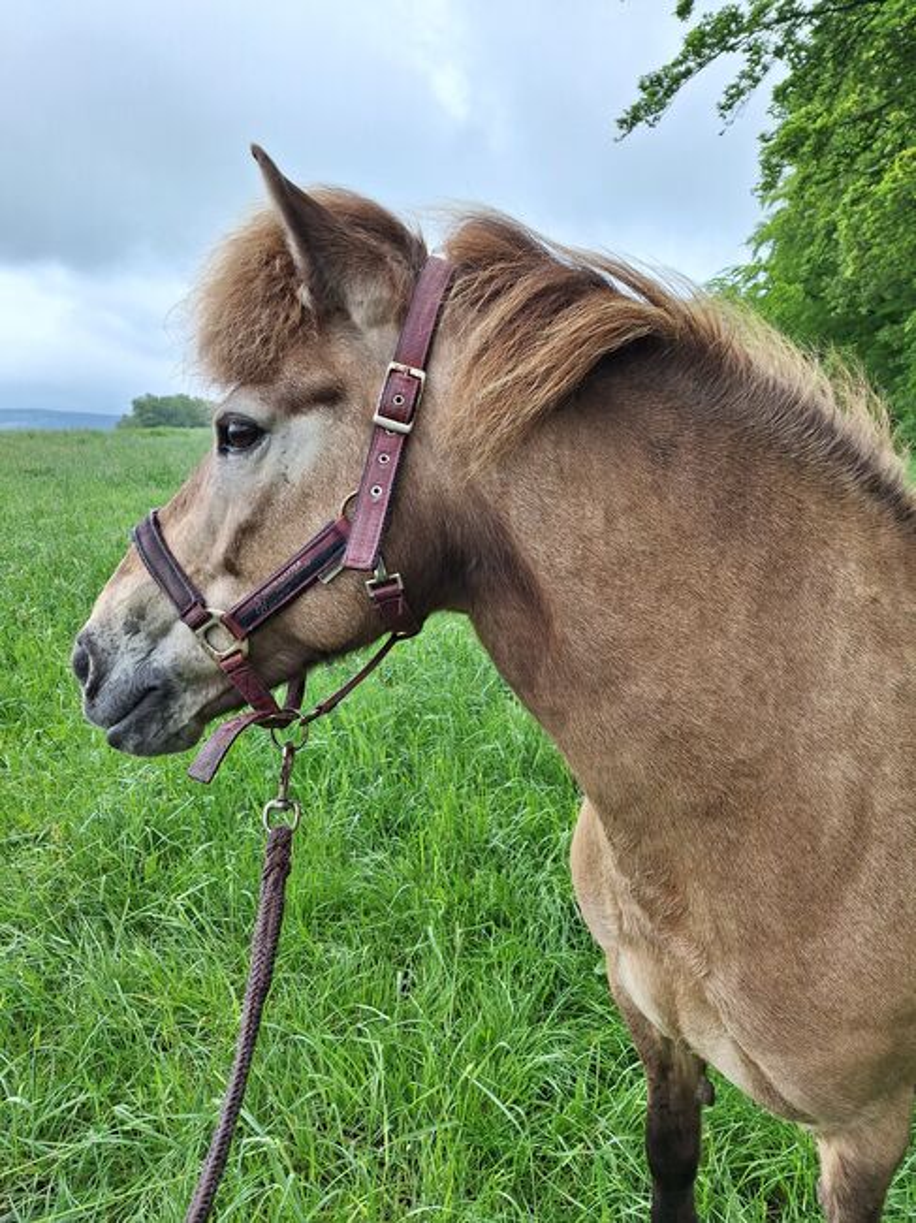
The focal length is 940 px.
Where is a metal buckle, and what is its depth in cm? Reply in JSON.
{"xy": [416, 403], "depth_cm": 74.0}
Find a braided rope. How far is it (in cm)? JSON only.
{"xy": [249, 1016], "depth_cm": 80.7}
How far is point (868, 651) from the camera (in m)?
0.741
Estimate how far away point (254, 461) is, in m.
0.789
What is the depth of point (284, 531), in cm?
78.1
